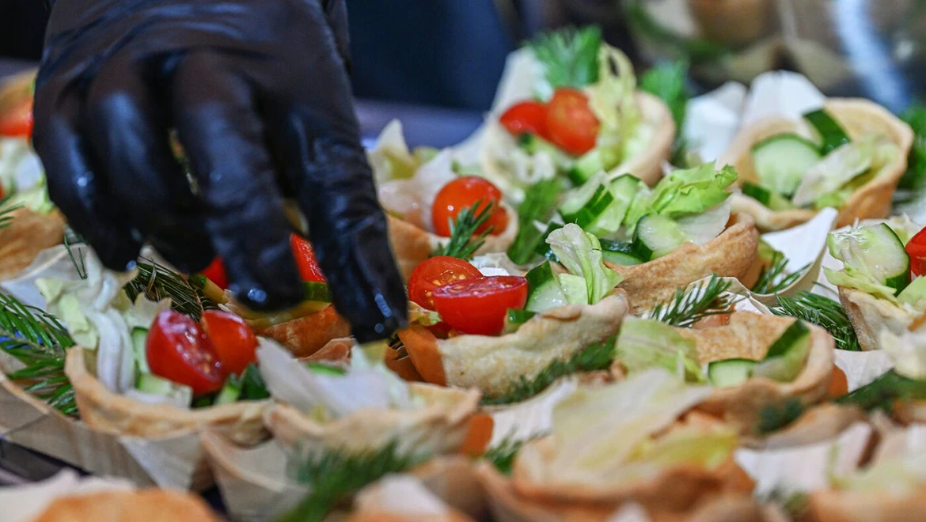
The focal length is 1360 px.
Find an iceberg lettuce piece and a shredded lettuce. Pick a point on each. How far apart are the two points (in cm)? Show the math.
Iceberg lettuce piece: at (583, 260), depth ≈ 44.9 cm
Shredded lettuce: at (620, 428), depth ≈ 36.4 cm
Difference in the image plane ≈ 4.5 cm
Depth difference = 44.9 - 36.4 = 8.5 cm
Total distance = √(difference in the image plane² + depth difference²) = √(4.5² + 8.5²) = 9.6 cm
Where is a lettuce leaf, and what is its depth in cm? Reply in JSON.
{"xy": [657, 349], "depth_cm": 40.5}
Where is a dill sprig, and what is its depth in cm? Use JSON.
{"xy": [555, 372], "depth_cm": 41.7}
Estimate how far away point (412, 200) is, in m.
0.550
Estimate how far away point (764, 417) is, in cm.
38.2
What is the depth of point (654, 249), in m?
0.469
